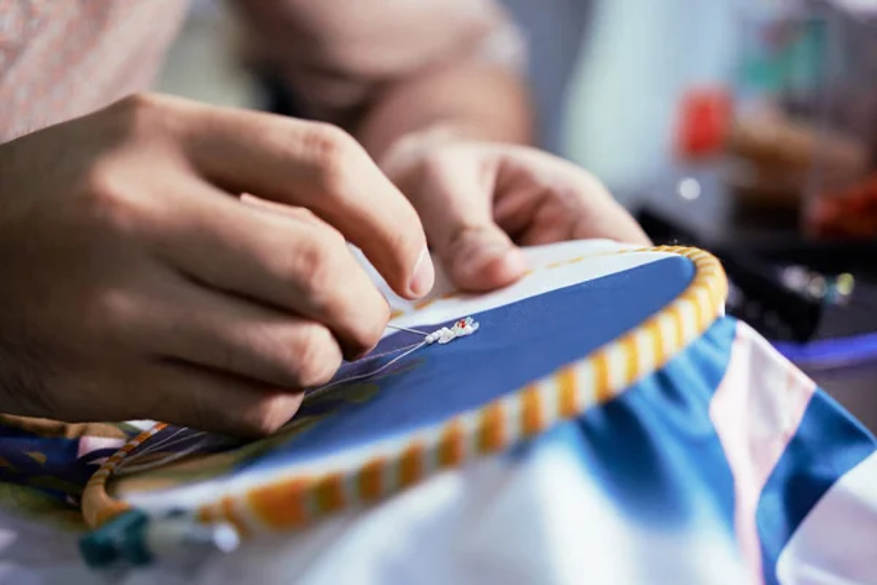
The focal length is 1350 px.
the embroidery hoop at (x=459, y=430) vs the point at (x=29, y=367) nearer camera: embroidery hoop at (x=459, y=430)
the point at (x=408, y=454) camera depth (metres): 0.410
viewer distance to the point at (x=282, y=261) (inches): 17.5
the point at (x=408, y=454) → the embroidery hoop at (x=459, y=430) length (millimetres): 17
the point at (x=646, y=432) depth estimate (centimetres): 42.2
